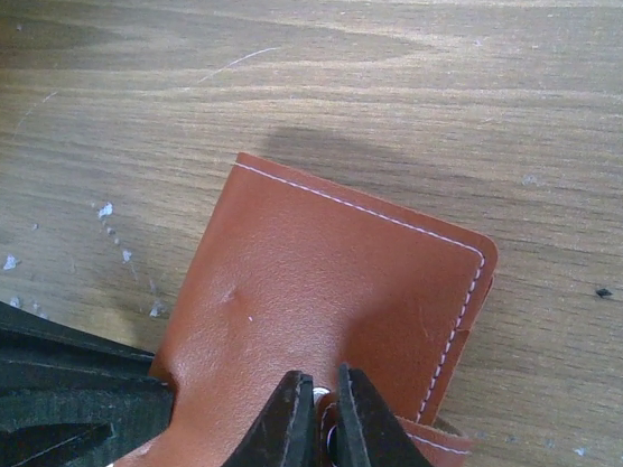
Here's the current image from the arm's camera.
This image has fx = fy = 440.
The range from the camera to the surface at (22, 298) is sixteen centimetres.
Along the camera's viewing axis, the surface at (3, 292) is sixteen centimetres out.
In camera coordinates, the surface at (570, 232) has a depth of eleven centimetres.
In this photo, of the surface at (81, 132) and the surface at (384, 50), the more distant one is the surface at (81, 132).
From the lens, the surface at (29, 394) is about nine centimetres away.
The surface at (594, 138) is at a depth of eleven centimetres.
